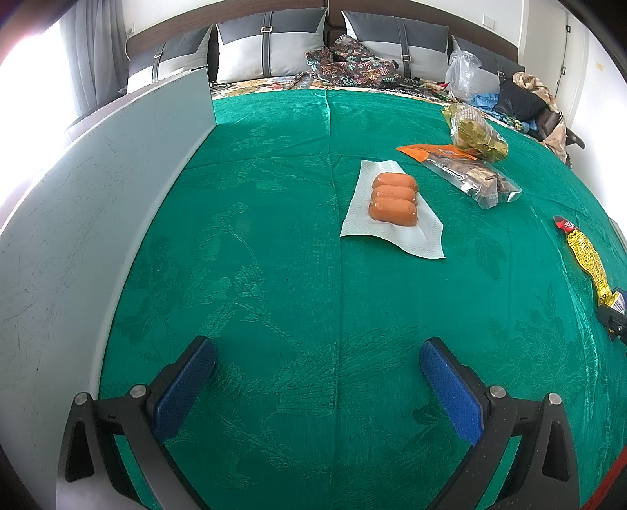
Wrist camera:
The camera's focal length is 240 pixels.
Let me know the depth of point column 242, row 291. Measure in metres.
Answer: It's 0.13 m away.
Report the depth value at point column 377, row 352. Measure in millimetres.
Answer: I'd estimate 112 mm.
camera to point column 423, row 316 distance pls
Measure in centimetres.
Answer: I'd say 12 cm.
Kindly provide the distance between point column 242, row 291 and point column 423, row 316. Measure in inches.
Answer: That's roughly 4 in.
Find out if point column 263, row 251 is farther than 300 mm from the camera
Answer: no
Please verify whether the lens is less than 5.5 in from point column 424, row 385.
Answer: yes
